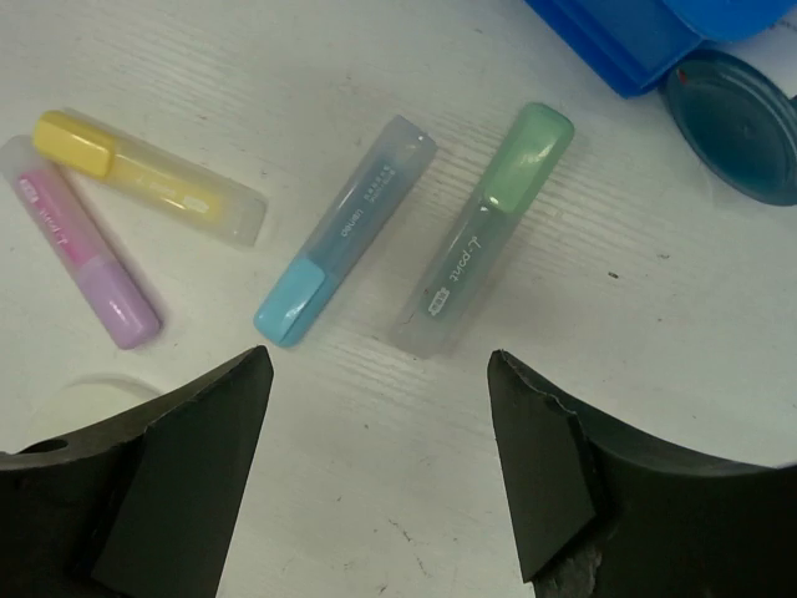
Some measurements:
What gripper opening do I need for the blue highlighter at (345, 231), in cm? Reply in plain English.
Edge to edge, the blue highlighter at (345, 231) spans 2.4 centimetres.

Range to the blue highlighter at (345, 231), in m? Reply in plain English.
In camera coordinates, the blue highlighter at (345, 231) has a depth of 0.213 metres.

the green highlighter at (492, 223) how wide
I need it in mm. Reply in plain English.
The breadth of the green highlighter at (492, 223) is about 22 millimetres.

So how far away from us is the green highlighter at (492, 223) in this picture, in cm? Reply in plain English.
Relative to the camera, the green highlighter at (492, 223) sits at a depth of 20.2 centimetres.

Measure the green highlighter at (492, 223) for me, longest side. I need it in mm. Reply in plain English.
At its longest, the green highlighter at (492, 223) measures roughly 120 millimetres.

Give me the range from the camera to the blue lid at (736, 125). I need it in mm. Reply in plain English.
In camera coordinates, the blue lid at (736, 125) has a depth of 161 millimetres.

